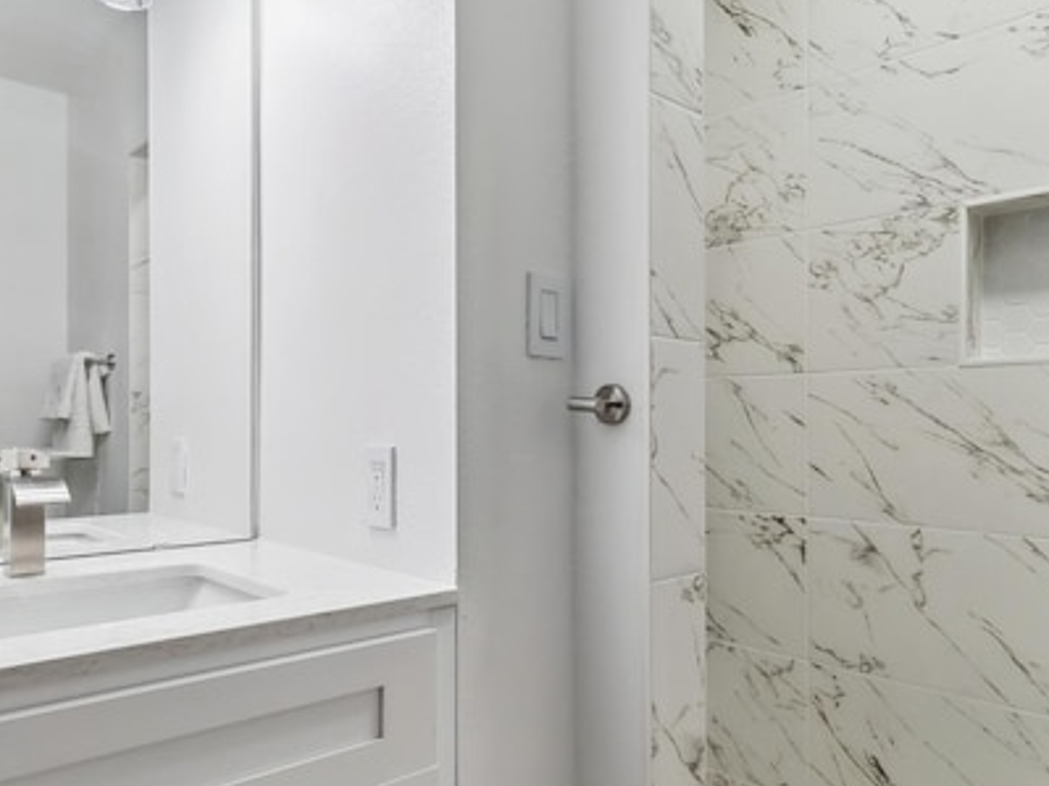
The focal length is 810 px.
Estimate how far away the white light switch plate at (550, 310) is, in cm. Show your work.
Edge pixels: (547, 273), (546, 359)
True size ≈ 12.0 cm
Size in the image = √((547 − 546)² + (359 − 273)²) = 86 px
Distance = focal length × true size ÷ size in the image = 810 × 12.0 ÷ 86 = 113.0 cm
